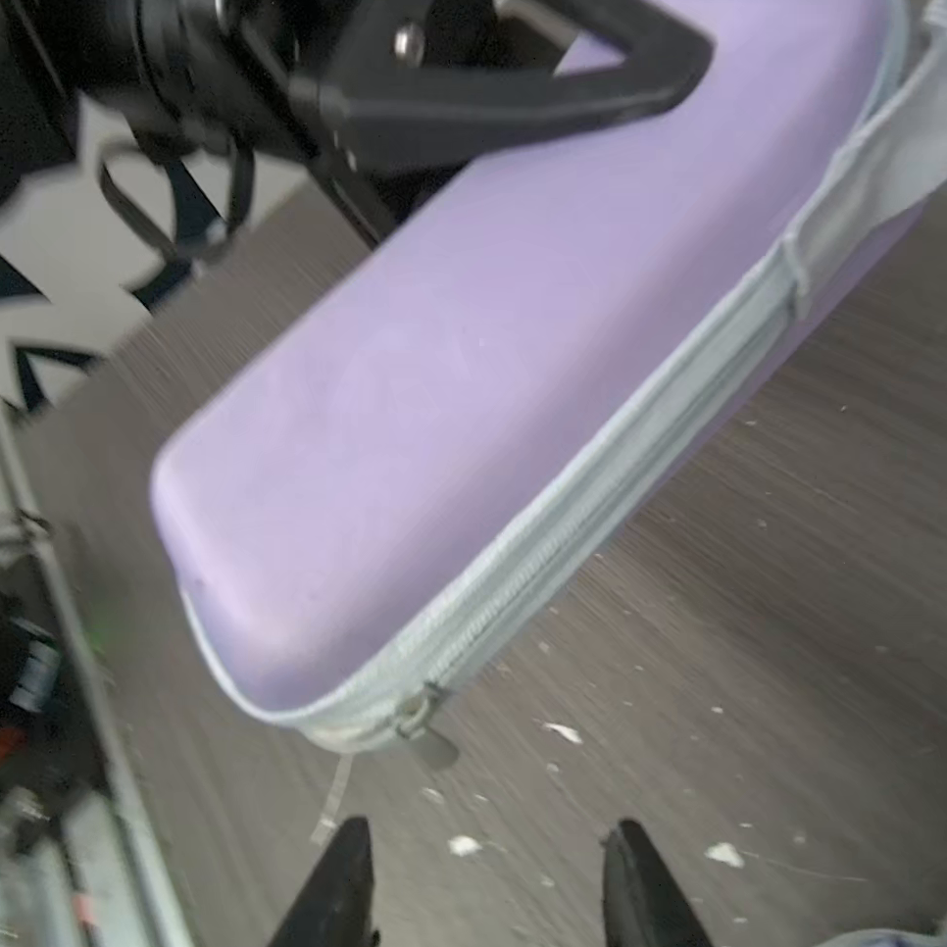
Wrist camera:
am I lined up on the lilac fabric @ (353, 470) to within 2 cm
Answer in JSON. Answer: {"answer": false}
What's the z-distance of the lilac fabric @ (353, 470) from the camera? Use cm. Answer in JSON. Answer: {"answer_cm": 11.7}
